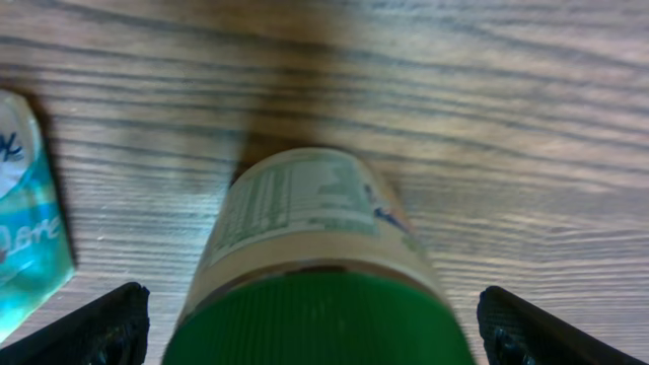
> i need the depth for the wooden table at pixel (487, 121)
11.3 centimeters.
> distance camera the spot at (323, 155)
10.6 centimeters.
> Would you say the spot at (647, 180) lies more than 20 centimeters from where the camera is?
No.
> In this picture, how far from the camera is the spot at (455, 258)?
14.1 centimeters.
